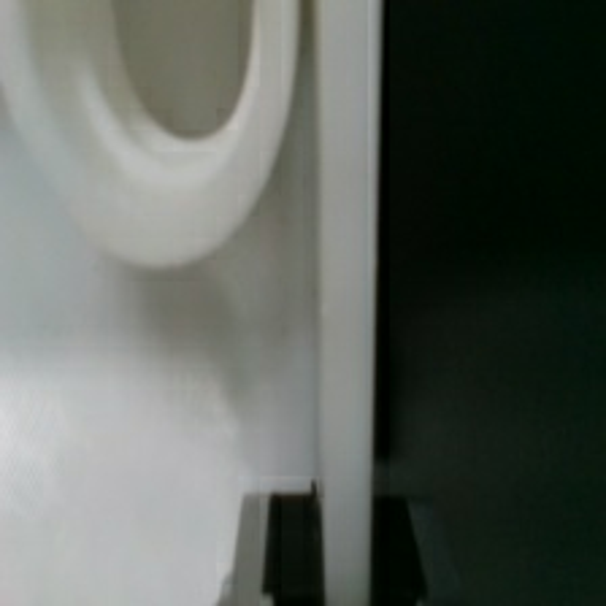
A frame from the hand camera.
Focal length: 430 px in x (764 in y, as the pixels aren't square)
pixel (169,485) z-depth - 8.6 cm
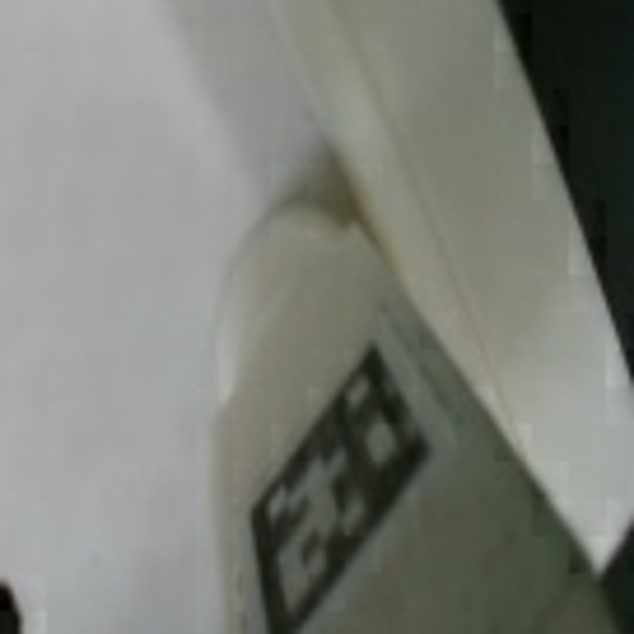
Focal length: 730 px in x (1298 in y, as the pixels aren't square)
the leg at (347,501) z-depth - 8.6 cm
